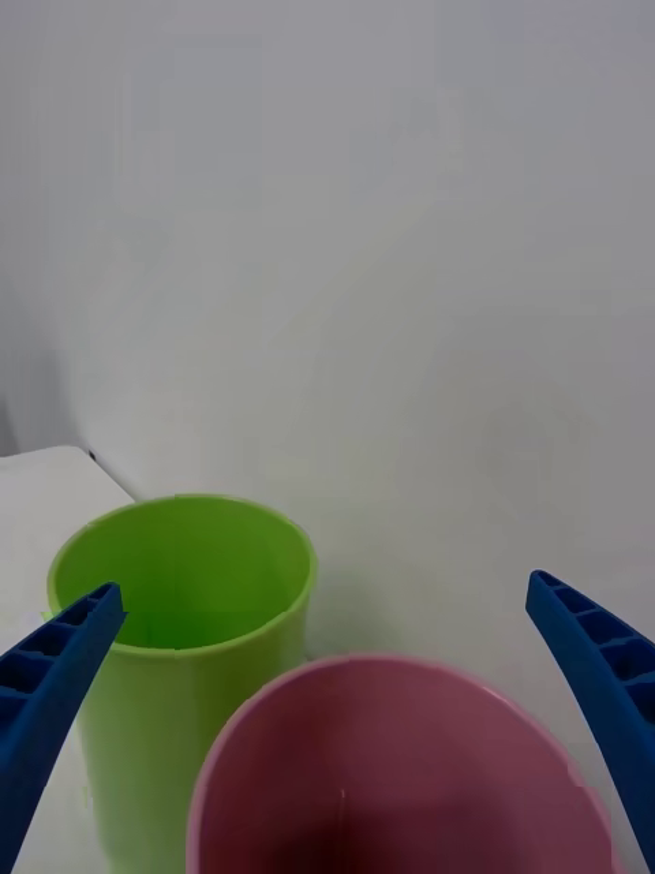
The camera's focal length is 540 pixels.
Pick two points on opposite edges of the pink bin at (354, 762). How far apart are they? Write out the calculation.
True size ~ 15.6 cm
Opposite edges: (204, 764), (571, 764)
Size in pixels = 571 - 204 = 367 px
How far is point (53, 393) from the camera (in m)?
1.041
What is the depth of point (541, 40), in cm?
27.9
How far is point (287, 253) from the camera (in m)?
0.457
